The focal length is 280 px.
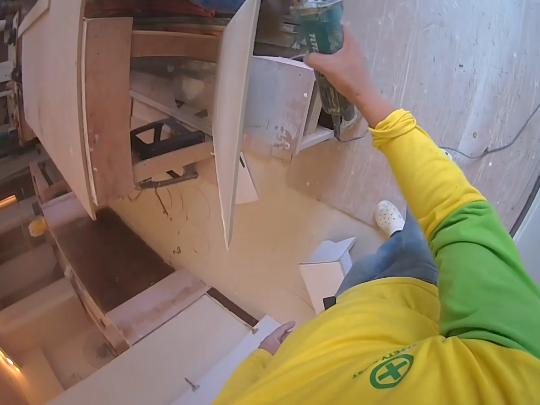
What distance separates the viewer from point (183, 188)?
2.068 meters

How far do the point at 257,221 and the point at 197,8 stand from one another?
1.291 meters

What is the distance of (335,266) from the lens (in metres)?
1.163

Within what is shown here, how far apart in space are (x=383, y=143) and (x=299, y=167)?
1055 mm

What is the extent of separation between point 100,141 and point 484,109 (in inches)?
61.84

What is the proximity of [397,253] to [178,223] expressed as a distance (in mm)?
2053

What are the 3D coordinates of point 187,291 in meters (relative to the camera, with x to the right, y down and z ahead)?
(-0.734, 0.794, 2.340)

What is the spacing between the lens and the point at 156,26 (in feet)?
5.486

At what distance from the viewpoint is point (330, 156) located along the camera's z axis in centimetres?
128.8

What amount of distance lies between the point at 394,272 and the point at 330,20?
0.462 metres

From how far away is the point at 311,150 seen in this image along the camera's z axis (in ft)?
4.353

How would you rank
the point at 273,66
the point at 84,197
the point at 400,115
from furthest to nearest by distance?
1. the point at 84,197
2. the point at 273,66
3. the point at 400,115

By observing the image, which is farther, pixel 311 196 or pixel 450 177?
pixel 311 196

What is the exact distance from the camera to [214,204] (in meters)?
1.891

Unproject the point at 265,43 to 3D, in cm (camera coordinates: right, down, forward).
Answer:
(-1.9, -81.2, 128.1)

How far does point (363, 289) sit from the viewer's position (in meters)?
0.501

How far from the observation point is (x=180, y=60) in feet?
5.286

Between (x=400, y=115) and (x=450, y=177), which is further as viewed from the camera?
(x=400, y=115)

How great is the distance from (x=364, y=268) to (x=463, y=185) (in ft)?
1.791

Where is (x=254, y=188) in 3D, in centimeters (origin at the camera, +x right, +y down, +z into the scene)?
(-9.2, -8.2, 164.0)

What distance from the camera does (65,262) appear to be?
8.444ft

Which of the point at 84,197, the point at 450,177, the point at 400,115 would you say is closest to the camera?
the point at 450,177
